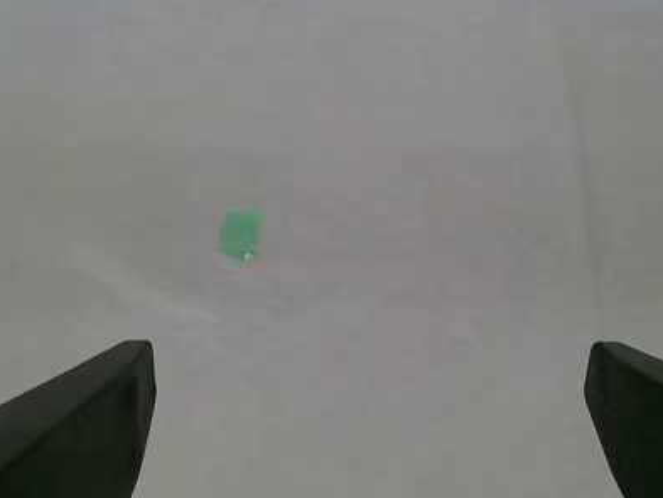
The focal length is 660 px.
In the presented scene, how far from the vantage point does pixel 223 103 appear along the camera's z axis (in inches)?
14.50

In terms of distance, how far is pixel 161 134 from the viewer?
360 mm

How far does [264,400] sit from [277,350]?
0.02 metres

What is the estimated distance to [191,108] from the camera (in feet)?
1.21

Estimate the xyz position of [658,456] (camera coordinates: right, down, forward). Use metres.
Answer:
(0.043, 0.027, 0.088)

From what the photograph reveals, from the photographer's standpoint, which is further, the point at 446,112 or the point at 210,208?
the point at 446,112

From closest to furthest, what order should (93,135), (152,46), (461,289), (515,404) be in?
1. (515,404)
2. (461,289)
3. (93,135)
4. (152,46)

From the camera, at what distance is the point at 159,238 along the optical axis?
334 mm

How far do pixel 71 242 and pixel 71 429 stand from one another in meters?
0.28

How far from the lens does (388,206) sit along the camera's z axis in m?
0.34

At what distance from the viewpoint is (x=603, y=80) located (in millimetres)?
374

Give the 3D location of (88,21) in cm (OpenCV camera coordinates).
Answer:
(-14.7, -13.8, 39.5)

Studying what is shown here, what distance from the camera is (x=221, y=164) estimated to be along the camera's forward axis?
1.154 feet

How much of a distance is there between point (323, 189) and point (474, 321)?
0.334ft

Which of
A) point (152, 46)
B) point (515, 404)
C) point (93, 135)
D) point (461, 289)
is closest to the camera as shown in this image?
point (515, 404)

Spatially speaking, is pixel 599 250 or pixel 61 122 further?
pixel 61 122

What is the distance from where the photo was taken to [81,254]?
33.0 cm

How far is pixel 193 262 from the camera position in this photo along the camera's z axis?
0.33 m

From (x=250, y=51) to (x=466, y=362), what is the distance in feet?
0.70

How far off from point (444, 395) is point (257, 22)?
24.1 centimetres

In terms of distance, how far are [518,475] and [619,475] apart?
203 mm

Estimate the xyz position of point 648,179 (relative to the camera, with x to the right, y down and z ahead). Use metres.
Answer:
(0.164, -0.036, 0.347)

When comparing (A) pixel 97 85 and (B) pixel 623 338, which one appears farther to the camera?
(A) pixel 97 85
